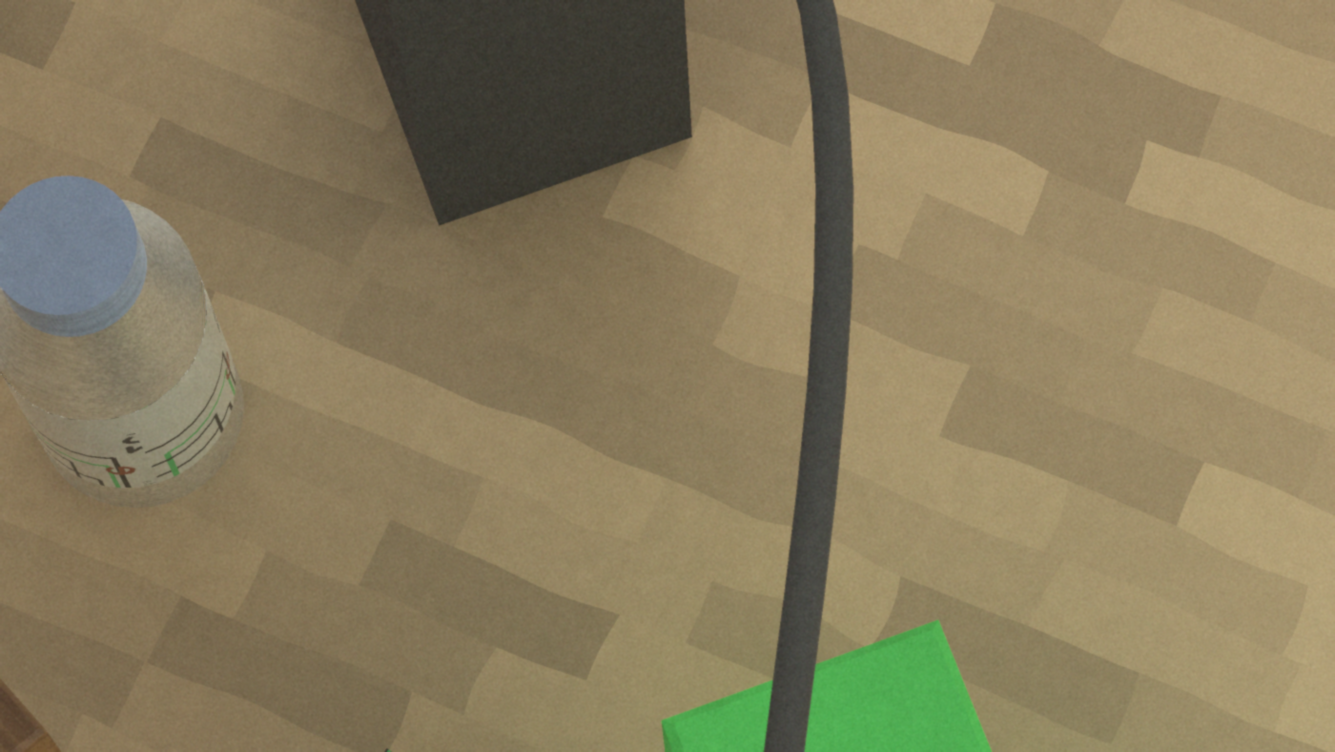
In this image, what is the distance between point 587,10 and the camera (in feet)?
2.721

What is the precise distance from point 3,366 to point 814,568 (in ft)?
0.804

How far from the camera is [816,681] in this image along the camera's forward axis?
2.524ft

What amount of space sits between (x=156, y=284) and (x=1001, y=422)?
19.7cm

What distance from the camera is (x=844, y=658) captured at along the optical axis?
0.772m

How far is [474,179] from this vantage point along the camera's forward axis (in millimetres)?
891

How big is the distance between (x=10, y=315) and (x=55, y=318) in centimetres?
2.0

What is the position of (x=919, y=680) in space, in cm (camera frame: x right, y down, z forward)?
(4.9, 5.9, 76.9)

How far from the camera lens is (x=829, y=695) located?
768mm

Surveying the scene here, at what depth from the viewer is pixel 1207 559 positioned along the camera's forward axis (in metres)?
0.879

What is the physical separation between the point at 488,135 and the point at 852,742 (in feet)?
0.587

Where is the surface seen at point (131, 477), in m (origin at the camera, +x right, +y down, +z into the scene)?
(-0.117, 0.022, 0.869)

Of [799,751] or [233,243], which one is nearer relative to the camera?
[799,751]

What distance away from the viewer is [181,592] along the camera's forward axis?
0.883 meters

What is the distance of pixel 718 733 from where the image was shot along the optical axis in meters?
0.767

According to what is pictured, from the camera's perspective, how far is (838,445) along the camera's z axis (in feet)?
2.140

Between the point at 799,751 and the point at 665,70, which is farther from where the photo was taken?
the point at 665,70

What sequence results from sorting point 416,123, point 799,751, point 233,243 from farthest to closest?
point 233,243 → point 416,123 → point 799,751

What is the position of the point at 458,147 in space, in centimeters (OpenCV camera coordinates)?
(-4.6, -5.0, 87.1)

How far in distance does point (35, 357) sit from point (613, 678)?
149 mm

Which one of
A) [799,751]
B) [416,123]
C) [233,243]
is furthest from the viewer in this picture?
[233,243]

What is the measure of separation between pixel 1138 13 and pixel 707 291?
0.121 meters
